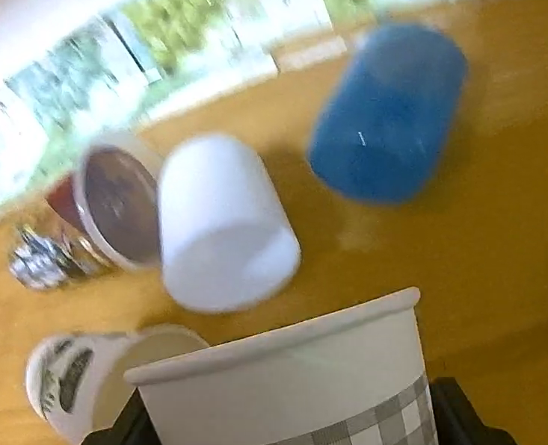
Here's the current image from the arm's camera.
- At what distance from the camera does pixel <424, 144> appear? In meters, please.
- 0.217 m
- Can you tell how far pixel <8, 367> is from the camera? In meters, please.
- 0.292 m
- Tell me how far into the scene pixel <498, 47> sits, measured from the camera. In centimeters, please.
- 30.9 cm
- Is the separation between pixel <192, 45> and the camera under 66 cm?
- yep
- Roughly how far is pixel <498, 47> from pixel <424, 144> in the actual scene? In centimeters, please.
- 16.8 cm
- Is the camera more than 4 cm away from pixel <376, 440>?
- yep
